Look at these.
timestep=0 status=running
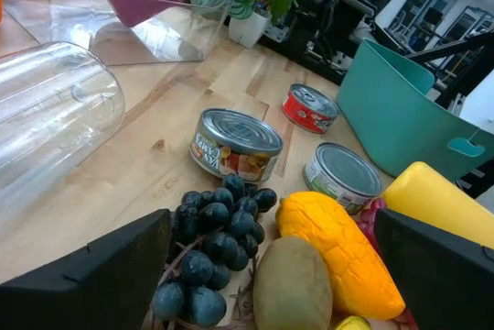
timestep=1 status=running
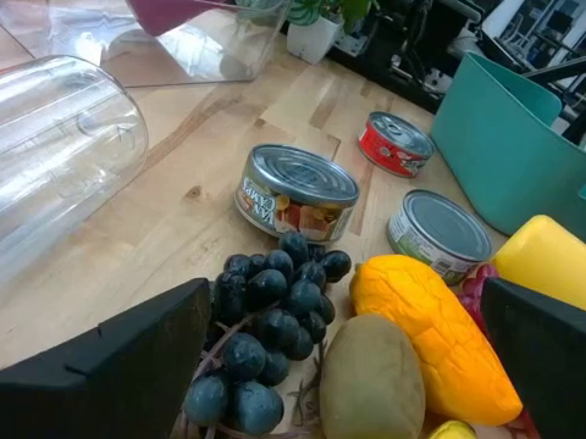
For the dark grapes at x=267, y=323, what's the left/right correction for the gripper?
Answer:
3.1 centimeters to the left
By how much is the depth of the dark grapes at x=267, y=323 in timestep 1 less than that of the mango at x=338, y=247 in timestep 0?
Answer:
3.2 centimeters
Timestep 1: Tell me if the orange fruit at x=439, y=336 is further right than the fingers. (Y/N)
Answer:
Y
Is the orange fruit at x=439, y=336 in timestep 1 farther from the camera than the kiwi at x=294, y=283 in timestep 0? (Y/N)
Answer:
Y
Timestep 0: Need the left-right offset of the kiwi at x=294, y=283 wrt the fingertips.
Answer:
1.6 centimeters to the right
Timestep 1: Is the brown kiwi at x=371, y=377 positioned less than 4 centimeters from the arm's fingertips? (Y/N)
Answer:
N
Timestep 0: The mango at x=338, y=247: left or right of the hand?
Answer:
right
